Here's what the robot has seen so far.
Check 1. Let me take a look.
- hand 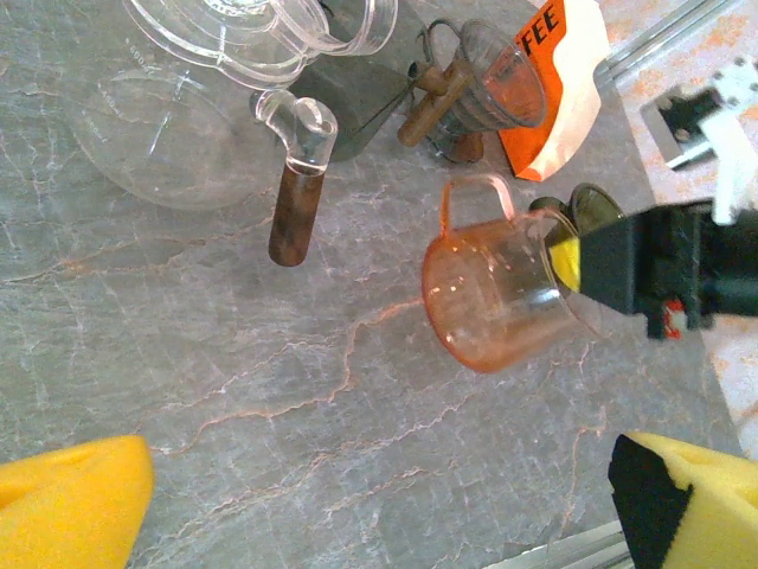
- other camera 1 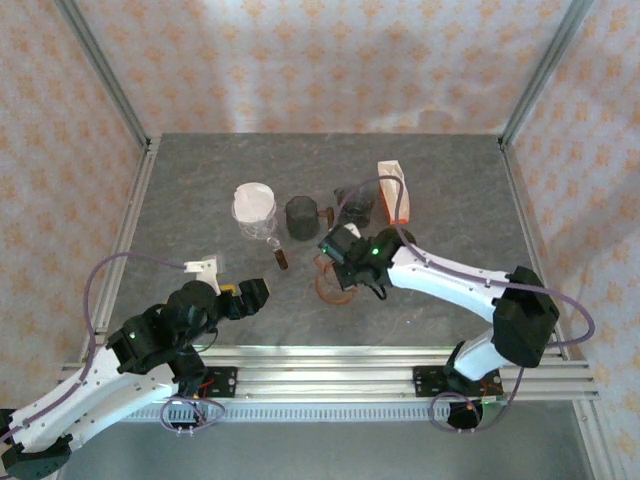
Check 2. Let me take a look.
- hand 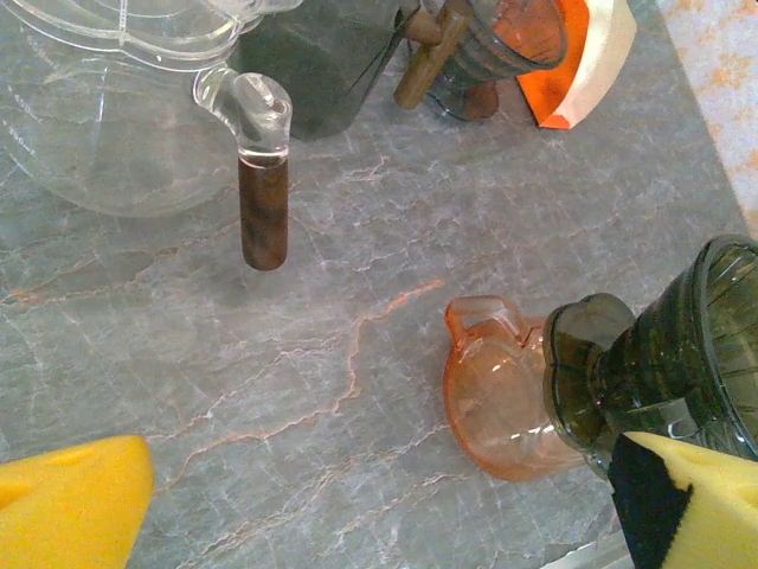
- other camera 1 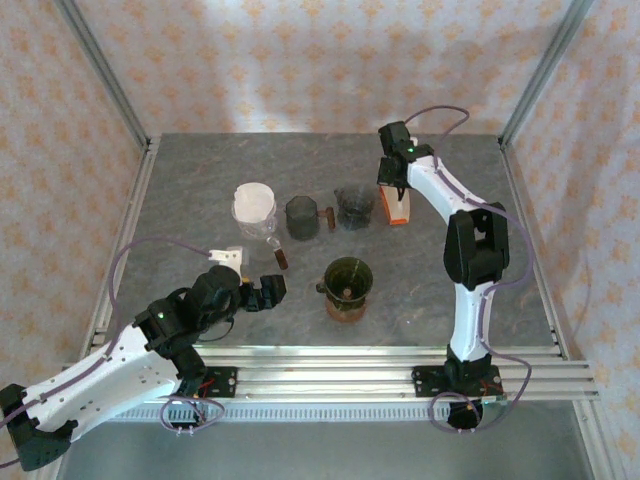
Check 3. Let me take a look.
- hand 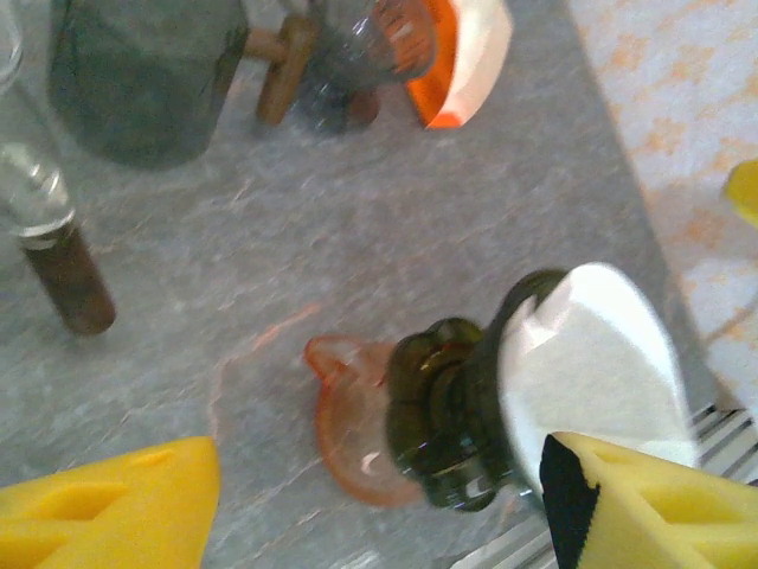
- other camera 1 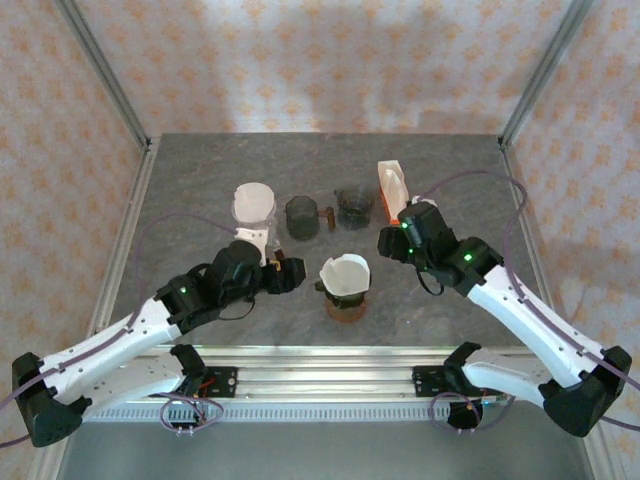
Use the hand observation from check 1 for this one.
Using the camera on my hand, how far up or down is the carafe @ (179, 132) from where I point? Up by 1.3 inches.
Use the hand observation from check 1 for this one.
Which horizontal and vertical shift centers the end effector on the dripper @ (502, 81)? Right by 4.5 inches, up by 2.2 inches.
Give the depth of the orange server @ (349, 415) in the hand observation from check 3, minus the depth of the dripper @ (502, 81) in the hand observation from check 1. -5.2 inches.
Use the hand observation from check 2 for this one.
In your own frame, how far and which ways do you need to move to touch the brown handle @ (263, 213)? Left by 2.0 inches, up by 0.5 inches, forward by 5.0 inches.
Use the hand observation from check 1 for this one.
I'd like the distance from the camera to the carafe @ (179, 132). 11.4 inches.
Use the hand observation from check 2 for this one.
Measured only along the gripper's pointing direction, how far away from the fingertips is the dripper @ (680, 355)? 2.8 inches.
